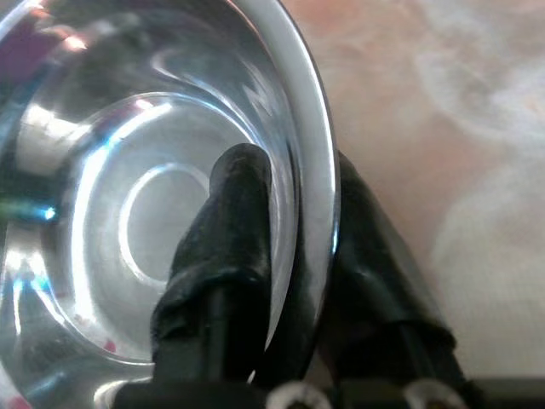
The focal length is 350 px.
Measured from the camera, pixel [142, 227] is 12.8 centimeters away.
From the camera's viewpoint, the farther of pixel [78, 279] and pixel [31, 370] is pixel [78, 279].
Pixel [145, 133] sits 13.4 centimeters from the camera.
